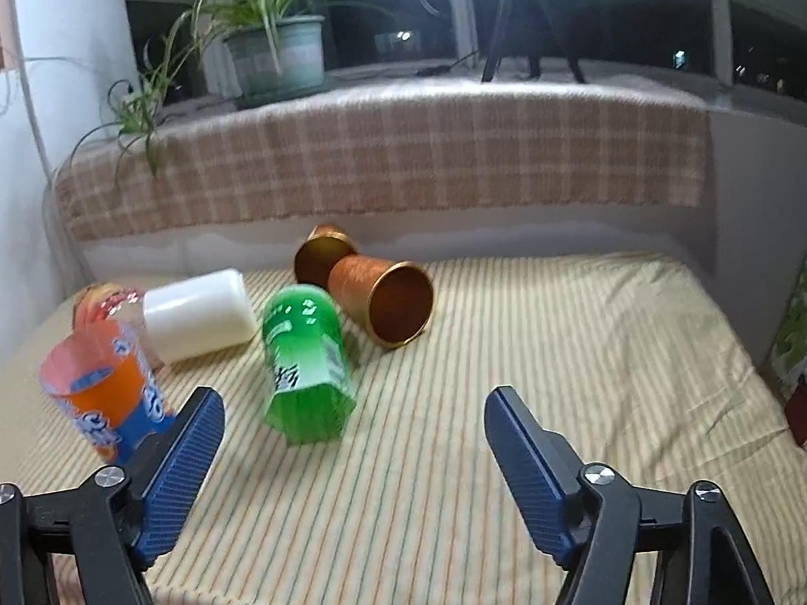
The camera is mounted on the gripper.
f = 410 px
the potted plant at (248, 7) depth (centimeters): 45
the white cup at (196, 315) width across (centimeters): 7
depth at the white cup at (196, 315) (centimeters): 34
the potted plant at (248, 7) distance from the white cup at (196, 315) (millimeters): 414
